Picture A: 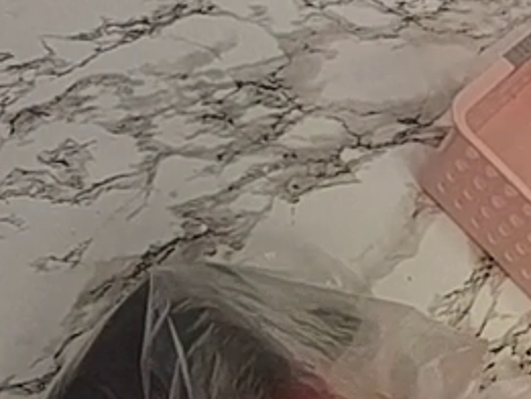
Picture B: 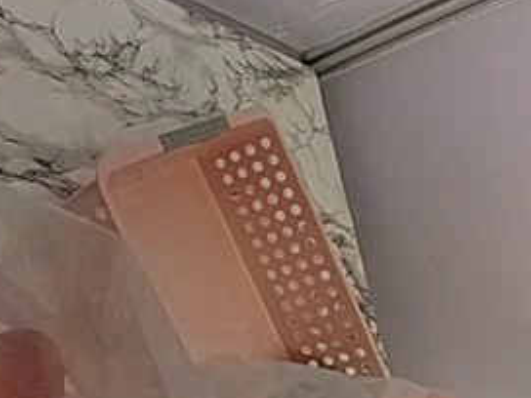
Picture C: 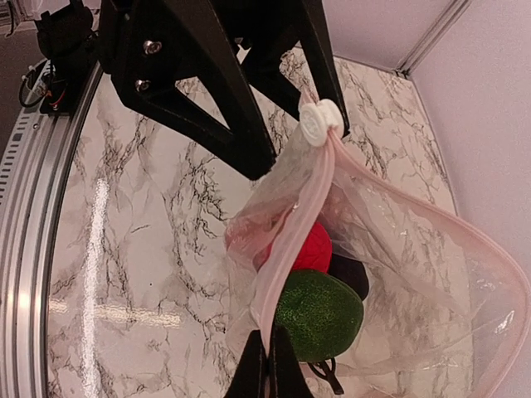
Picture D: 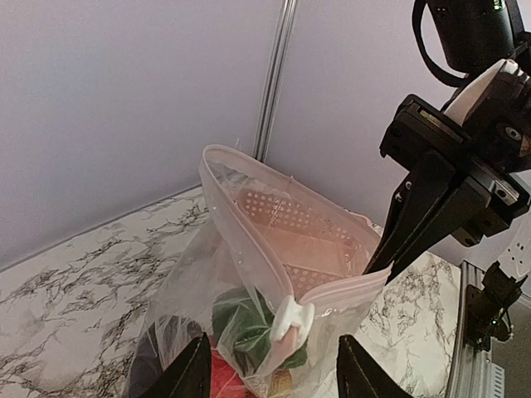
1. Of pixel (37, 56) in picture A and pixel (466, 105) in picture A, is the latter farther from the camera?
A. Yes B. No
B
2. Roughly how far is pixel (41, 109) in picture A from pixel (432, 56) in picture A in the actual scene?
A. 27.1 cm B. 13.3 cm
A
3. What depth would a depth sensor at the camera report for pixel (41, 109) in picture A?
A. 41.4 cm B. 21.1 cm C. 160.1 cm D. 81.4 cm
A
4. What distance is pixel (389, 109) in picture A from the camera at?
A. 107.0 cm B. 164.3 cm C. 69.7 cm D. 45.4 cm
D
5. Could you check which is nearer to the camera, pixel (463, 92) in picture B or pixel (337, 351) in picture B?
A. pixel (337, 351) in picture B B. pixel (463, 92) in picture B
A
